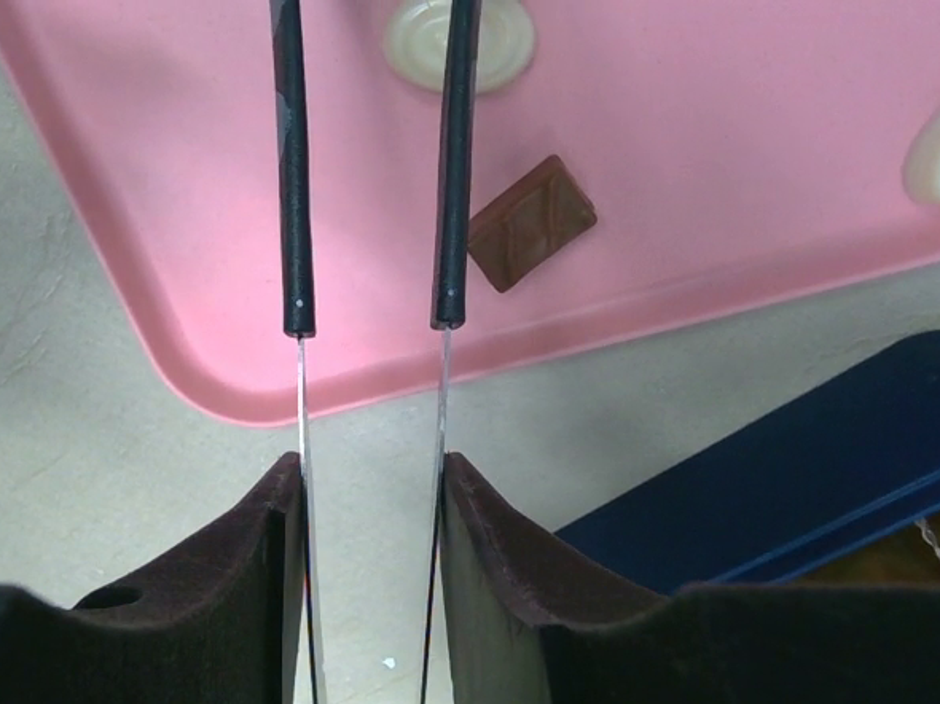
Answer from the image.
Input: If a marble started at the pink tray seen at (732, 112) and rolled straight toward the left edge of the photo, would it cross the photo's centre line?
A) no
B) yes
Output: B
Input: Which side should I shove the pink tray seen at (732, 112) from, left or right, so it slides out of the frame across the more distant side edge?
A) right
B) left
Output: A
